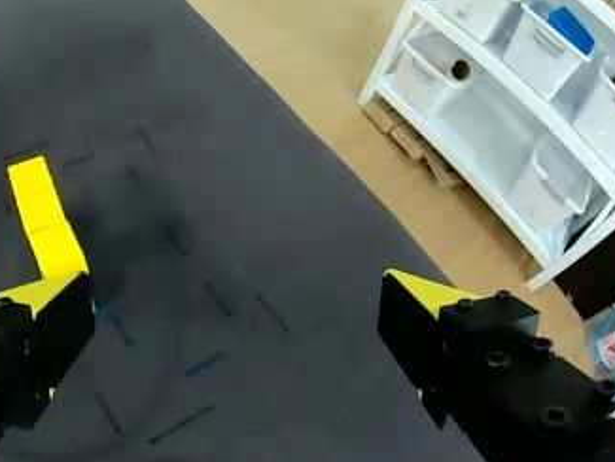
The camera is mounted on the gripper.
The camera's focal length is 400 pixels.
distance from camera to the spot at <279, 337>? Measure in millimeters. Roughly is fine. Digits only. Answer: 338
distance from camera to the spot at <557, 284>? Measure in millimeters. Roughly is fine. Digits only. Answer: 1536
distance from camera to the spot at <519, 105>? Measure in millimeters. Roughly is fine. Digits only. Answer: 1650
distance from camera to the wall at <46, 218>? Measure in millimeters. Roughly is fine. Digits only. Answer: 225
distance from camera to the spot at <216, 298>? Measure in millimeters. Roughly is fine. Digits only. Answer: 337
